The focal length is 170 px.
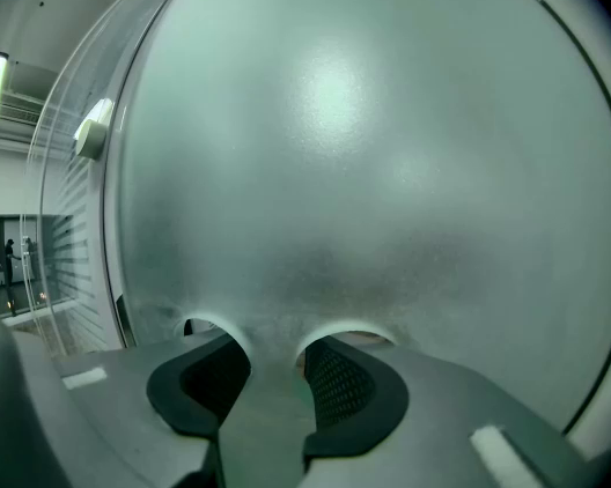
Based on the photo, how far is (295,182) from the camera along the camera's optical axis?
0.089 m

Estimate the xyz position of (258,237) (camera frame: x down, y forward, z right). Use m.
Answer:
(-0.004, 0.093, -0.025)

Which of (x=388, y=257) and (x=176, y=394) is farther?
(x=388, y=257)

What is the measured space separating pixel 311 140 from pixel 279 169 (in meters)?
0.023

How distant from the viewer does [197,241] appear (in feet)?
0.300

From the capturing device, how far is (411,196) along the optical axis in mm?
91

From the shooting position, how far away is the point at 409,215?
9.3 cm

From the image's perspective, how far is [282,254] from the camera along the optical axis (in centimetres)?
9.4

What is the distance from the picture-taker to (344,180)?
0.292 feet

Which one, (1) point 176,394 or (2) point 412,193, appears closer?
(1) point 176,394

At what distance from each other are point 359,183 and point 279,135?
0.049 metres

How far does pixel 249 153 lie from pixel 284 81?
51 millimetres

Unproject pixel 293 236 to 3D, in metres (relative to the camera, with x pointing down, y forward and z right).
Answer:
(-0.004, 0.094, -0.006)

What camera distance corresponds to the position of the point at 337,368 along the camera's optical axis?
7.0cm

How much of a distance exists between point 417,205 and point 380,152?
36 millimetres

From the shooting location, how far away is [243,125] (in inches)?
3.28

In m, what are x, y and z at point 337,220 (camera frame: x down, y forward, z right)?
(-0.013, 0.093, 0.017)

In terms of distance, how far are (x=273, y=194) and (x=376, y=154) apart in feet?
0.196

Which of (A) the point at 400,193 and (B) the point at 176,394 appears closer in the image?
(B) the point at 176,394

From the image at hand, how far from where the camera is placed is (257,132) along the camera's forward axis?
84mm

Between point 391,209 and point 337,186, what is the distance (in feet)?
0.107
